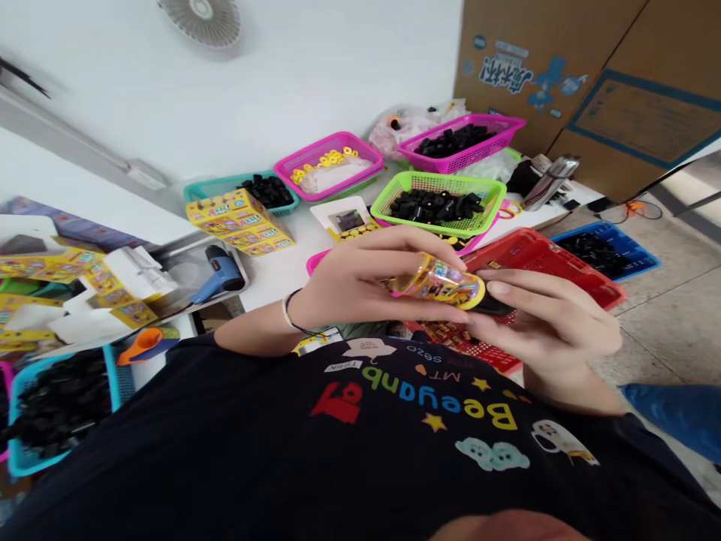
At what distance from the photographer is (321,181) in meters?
0.894

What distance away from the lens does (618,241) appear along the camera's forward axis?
108.7 cm

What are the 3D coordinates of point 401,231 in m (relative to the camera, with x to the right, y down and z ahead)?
(0.027, -0.033, 0.151)

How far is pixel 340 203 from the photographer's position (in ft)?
2.358

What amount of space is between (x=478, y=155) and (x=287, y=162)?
673 millimetres

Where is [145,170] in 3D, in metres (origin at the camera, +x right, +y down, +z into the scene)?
(-0.674, -0.417, 0.843)

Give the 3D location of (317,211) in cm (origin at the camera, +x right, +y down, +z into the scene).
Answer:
(-12.7, -23.6, 74.1)

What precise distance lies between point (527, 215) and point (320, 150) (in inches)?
32.62

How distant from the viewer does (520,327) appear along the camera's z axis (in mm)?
157

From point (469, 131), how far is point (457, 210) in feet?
1.280

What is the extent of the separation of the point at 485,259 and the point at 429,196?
17.83 inches

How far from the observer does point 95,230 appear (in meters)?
0.928

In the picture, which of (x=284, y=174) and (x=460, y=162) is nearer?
(x=460, y=162)

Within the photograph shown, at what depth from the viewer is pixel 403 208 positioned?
28.05 inches

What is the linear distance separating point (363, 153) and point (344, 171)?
123 mm

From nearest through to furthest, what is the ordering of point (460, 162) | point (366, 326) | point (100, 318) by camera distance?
point (460, 162), point (100, 318), point (366, 326)

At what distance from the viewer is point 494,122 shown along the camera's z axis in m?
0.766

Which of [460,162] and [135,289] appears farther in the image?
[135,289]

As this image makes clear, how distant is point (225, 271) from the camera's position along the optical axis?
2.787 ft

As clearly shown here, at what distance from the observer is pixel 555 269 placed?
725mm

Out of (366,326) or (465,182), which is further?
(366,326)

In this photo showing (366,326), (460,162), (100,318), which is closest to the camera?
(460,162)

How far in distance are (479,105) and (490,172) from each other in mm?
388
